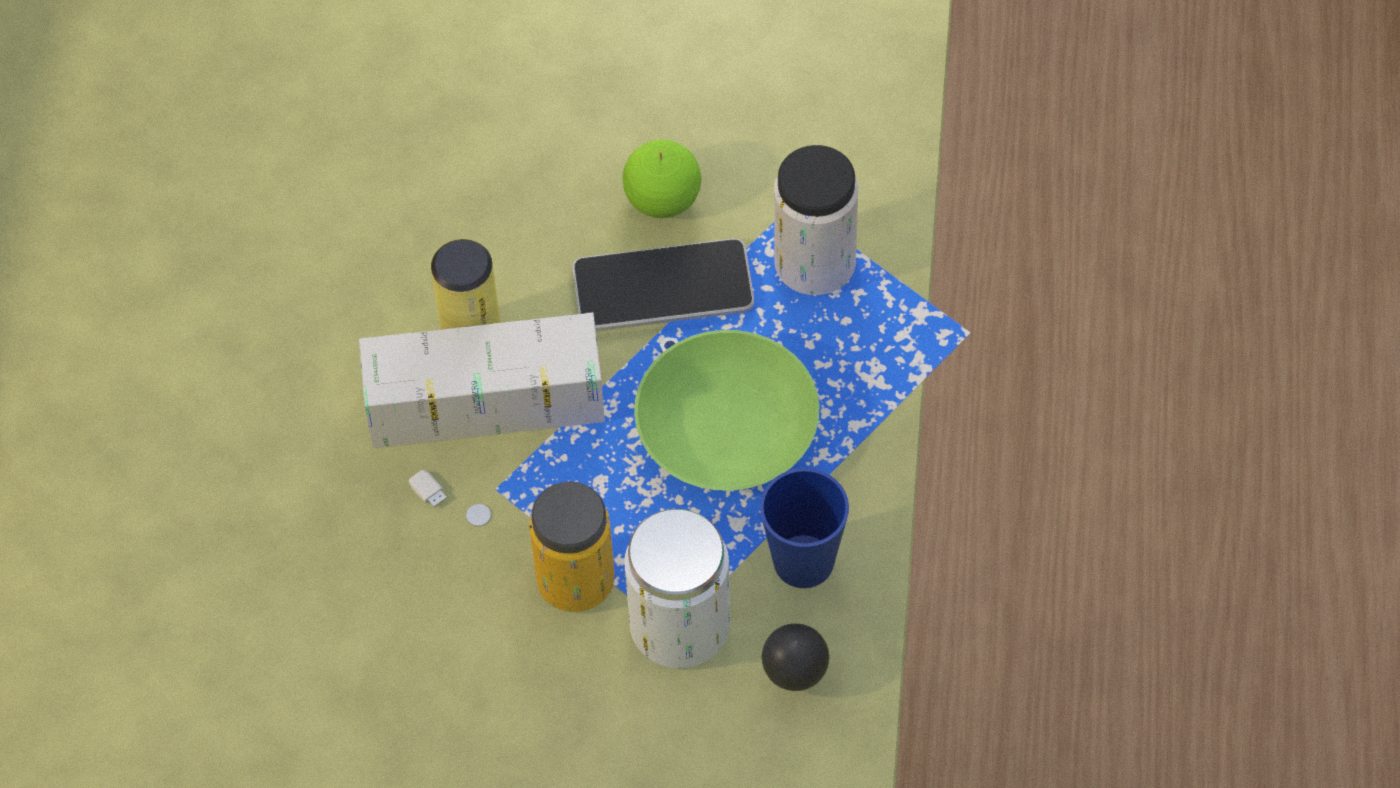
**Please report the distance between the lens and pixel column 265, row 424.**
around 3.12 m

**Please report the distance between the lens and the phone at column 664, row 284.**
around 3.17 m

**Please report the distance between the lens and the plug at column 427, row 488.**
around 3.07 m

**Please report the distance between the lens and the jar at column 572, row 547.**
around 2.92 m

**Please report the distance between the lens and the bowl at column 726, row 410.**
around 3.11 m

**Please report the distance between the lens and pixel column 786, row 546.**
around 2.95 m

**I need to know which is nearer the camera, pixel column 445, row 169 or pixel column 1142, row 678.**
pixel column 445, row 169

